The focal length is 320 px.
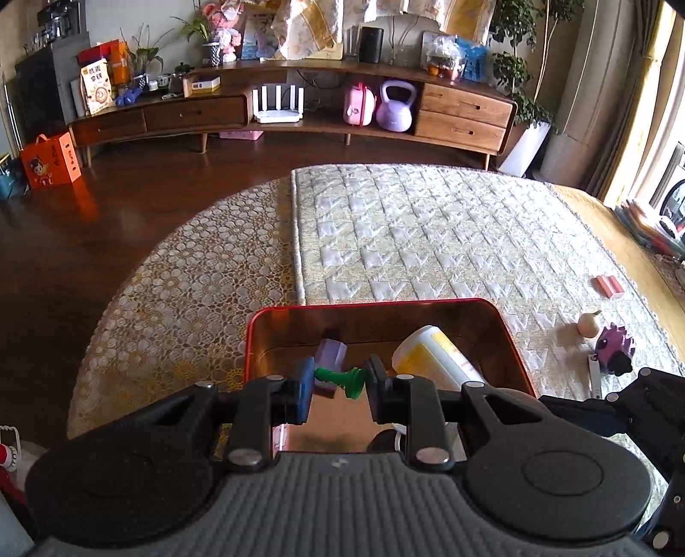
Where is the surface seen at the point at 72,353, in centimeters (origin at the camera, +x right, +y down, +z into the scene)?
(-84.1, 21.5, 73.5)

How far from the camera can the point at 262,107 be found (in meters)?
1.470

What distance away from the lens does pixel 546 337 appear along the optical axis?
0.284m

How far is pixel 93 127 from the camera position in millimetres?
1254

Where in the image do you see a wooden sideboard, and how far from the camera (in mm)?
(300, 107), 1461 mm

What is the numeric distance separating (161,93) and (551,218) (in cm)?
182.0

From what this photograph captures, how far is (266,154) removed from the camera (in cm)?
154.3

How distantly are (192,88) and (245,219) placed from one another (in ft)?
4.558

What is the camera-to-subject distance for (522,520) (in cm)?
3.7

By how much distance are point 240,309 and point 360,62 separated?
1.611 meters

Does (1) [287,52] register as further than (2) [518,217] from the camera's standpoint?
Yes

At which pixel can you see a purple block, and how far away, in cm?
[332,354], 23.2 cm

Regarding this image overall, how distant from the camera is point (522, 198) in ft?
1.582

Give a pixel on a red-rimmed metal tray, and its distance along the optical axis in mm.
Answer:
[385,308], 223 mm

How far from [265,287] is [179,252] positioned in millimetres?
119

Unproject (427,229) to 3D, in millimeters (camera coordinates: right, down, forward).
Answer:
(110, -70, 385)

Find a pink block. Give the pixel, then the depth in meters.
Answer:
(608,286), 0.337 meters

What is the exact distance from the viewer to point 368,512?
45mm

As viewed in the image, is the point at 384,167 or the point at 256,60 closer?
the point at 384,167

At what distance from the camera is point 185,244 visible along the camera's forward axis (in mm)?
343

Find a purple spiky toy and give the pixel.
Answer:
[615, 345]

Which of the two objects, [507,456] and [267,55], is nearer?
[507,456]
